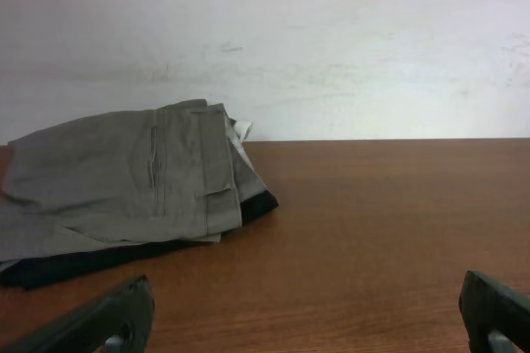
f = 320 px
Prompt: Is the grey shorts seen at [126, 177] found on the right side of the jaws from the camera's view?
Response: no

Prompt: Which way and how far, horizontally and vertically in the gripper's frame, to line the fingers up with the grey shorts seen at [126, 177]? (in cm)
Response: left: 21.4 cm, then down: 9.0 cm

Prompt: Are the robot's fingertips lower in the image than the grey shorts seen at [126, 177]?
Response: yes

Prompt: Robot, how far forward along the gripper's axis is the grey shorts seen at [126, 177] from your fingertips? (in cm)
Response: 25.9 cm

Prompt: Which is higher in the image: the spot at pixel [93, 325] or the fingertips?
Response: the fingertips

